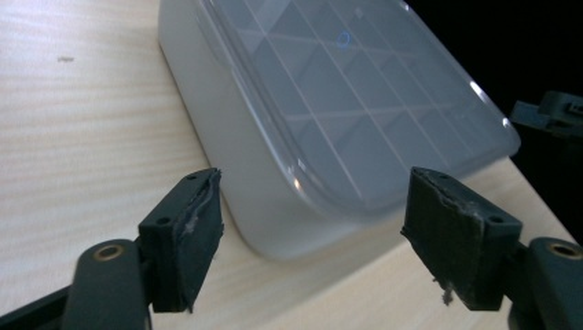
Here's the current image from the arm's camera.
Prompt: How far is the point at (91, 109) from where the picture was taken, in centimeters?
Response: 18.6 centimeters.

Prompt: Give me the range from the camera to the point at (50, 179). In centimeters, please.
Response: 15.5 centimeters.

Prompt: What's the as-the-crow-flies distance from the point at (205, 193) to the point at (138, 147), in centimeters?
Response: 12.7 centimeters.

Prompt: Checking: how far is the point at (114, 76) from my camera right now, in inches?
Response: 8.1 inches.

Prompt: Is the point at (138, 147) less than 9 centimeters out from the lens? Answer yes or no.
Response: No.

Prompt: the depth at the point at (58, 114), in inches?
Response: 6.8 inches.

